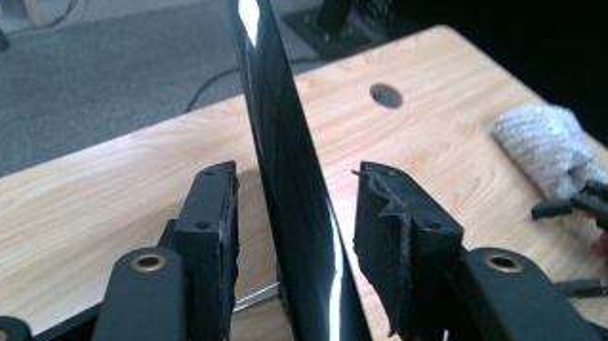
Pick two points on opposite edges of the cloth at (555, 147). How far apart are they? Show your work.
Physical size ≈ 9.1 cm
Endpoints: (523, 169), (582, 130)
Size in the image = √((582 - 523)² + (169 - 130)²) = 71 px
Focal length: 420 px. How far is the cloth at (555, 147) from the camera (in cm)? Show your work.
Distance = focal length × physical size / size in the image = 420 × 9.1 / 71 = 53.8 cm
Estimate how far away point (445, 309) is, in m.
0.079
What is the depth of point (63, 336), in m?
0.067
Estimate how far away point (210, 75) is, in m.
1.486
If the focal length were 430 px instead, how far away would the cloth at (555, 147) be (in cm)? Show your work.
Distance = focal length × physical size / size in the image = 430 × 9.1 / 71 = 55.1 cm
